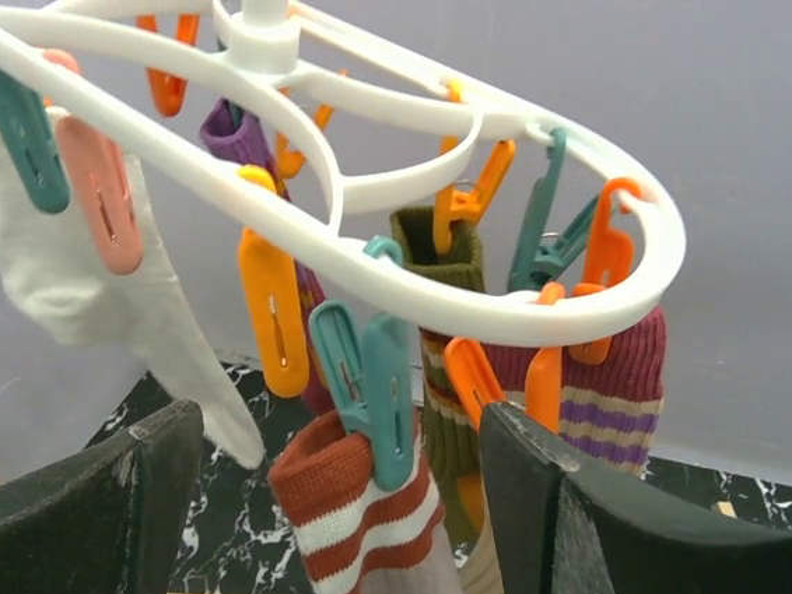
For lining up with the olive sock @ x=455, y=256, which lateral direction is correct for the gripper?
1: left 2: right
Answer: 2
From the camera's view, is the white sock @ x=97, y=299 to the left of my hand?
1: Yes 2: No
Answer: 1
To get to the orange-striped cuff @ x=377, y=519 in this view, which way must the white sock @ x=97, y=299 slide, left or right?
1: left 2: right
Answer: 2
